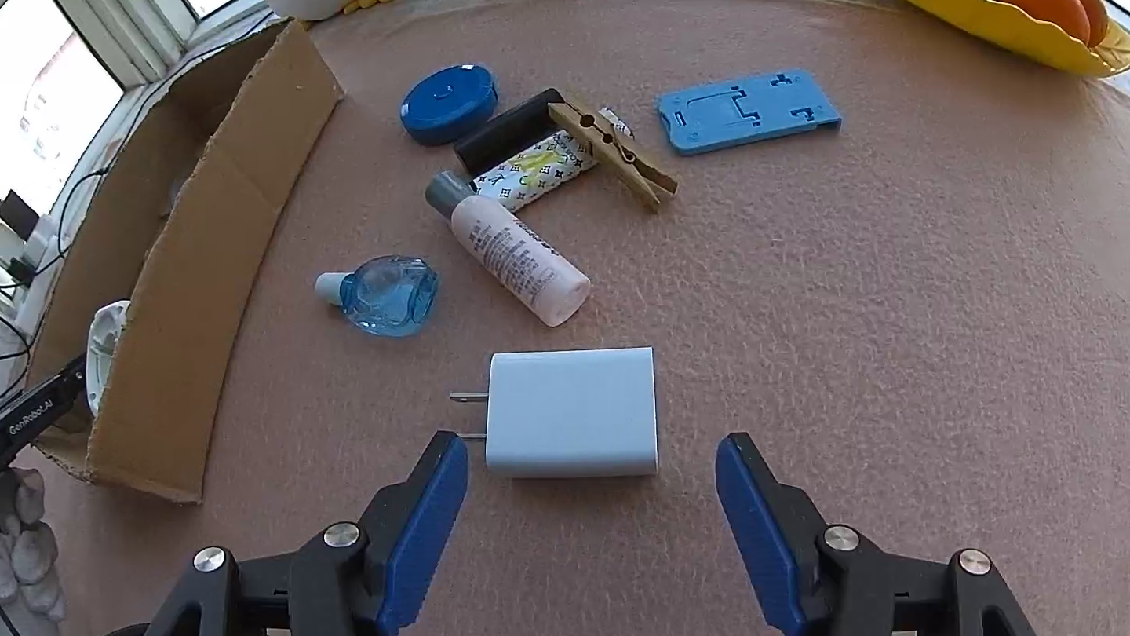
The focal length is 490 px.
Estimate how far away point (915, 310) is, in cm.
14.5
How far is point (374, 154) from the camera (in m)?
0.222
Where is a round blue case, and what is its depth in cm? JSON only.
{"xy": [447, 104], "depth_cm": 20.9}
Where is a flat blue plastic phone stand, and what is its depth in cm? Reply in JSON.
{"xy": [749, 110], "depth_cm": 18.7}
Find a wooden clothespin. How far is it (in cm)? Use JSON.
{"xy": [615, 155], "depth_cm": 17.2}
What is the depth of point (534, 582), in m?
0.130
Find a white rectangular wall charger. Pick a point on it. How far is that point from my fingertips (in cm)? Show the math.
Where the fingertips would meet: at (594, 449), depth ~ 12.9 cm
White rectangular wall charger: at (573, 412), depth ~ 12.7 cm
Ahead = object depth - fingertip depth = 12.7 - 12.9 = -0.2 cm
Right of the fingertips ~ -0.6 cm
Down from the fingertips ~ -1.1 cm
Straight-line distance = sqrt(ahead**2 + right**2 + down**2) = sqrt((-0.2)**2 + (-0.6)**2 + (-1.1)**2) = 1.3 cm
